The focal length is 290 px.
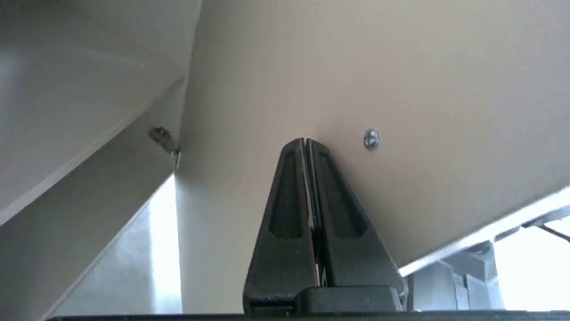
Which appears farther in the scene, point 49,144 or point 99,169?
point 99,169

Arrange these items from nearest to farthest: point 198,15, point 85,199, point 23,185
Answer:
point 23,185 < point 198,15 < point 85,199

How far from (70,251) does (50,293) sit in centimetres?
7.2

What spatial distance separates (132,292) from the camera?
0.63 m

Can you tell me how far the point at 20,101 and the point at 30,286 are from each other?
316 millimetres

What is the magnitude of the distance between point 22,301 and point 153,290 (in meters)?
0.24

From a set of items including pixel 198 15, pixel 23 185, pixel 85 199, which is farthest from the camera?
pixel 85 199

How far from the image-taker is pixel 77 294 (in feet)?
1.94

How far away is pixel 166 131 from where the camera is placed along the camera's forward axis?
1.919 feet

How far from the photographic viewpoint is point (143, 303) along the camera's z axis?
0.64m

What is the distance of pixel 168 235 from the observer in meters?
0.73

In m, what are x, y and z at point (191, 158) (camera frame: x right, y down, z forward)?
(-0.156, -0.012, 0.494)

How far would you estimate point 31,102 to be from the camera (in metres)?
0.35

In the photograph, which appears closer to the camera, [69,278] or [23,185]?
[23,185]

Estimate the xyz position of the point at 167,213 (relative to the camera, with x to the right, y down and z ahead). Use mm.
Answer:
(-301, 125, 758)

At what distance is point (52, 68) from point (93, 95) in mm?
65

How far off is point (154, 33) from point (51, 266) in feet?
1.41

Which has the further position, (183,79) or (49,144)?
(183,79)

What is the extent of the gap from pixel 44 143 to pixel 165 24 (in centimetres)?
22.8

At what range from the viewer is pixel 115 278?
635 millimetres

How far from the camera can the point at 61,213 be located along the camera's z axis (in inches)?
21.33

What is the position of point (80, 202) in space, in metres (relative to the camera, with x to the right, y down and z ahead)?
(-0.396, 0.073, 0.565)

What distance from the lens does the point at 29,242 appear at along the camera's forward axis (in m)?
0.50
